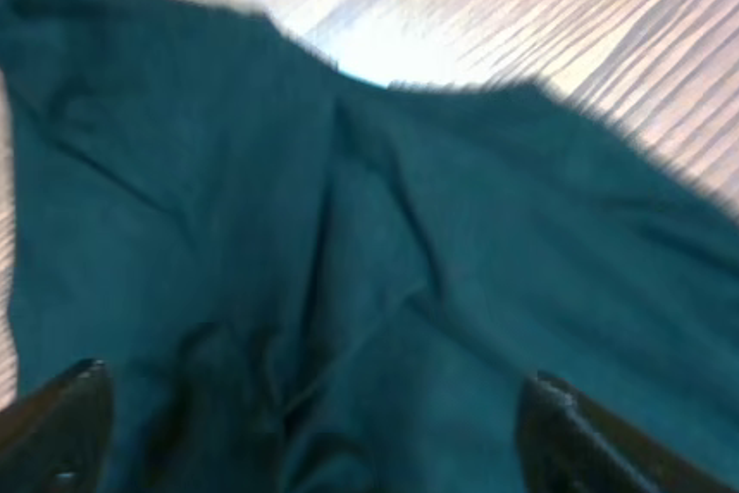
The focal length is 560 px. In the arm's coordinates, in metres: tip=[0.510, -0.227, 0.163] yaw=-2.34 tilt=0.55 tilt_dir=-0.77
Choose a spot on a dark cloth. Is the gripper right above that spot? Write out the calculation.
Dark cloth: at (326, 249)
Going straight down, the gripper lands at: (316, 300)
Offset right in the picture ~ 0.005 m
Offset up in the picture ~ 0.024 m
Picture right, in the arm's axes = (cos(yaw), sin(yaw)) = (cos(-2.34), sin(-2.34)) = (-0.696, -0.718)
Picture up, in the arm's axes = (-sin(yaw), cos(yaw)) = (0.718, -0.696)
Move = offset right * picture right + offset up * picture up = 0.005 * (-0.696, -0.718) + 0.024 * (0.718, -0.696) = (0.014, -0.020) m
New position = tip + move = (0.510, -0.227) + (0.014, -0.020) = (0.524, -0.247) m
Distance to move = sqrt(0.014**2 + (-0.020)**2) = 0.024 m
Lined up (within 0.02 m)? 0.024 >= 0.02, so no
